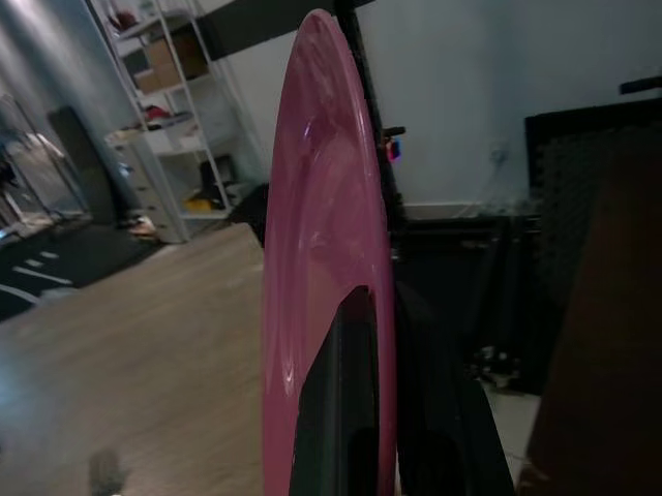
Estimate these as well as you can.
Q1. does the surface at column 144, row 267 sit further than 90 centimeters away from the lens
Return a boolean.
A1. false

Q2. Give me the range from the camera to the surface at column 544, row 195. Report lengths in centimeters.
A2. Maybe 121.2 centimeters.

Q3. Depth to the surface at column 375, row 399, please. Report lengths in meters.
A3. 0.069 meters, roughly.

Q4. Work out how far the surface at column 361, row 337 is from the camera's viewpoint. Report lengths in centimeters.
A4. That's 7.9 centimeters.

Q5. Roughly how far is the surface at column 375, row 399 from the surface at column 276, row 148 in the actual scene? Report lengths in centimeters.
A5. Close to 16.2 centimeters.

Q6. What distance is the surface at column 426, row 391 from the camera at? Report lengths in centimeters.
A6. The surface at column 426, row 391 sits about 6.8 centimeters away.

